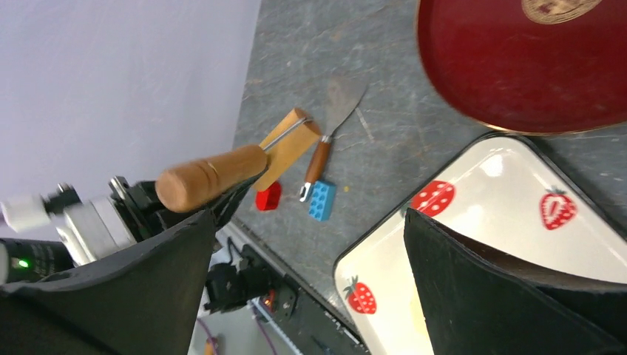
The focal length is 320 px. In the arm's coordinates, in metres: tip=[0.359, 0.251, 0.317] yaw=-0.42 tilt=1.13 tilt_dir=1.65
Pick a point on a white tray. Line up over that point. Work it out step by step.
White tray: pixel (490, 201)
Spot straight below the gripper: (504, 199)
Gap right in the picture ≈ -0.014 m
Gap up in the picture ≈ -0.003 m
Picture right, in the arm's axes = (cos(yaw), sin(yaw)) = (cos(-0.42), sin(-0.42)) = (0.913, -0.408)
Picture up, in the arm's axes = (-sin(yaw), cos(yaw)) = (0.408, 0.913)
Move = gap right × picture right + gap up × picture up = -0.014 × (0.913, -0.408) + (-0.003) × (0.408, 0.913) = (-0.014, 0.003) m
New position = tip + move = (0.359, 0.251) + (-0.014, 0.003) = (0.345, 0.254) m
Distance to move = √((-0.014)² + 0.003²) = 0.014 m
Lined up already (within 0.02 m)? 0.014 < 0.02, so yes
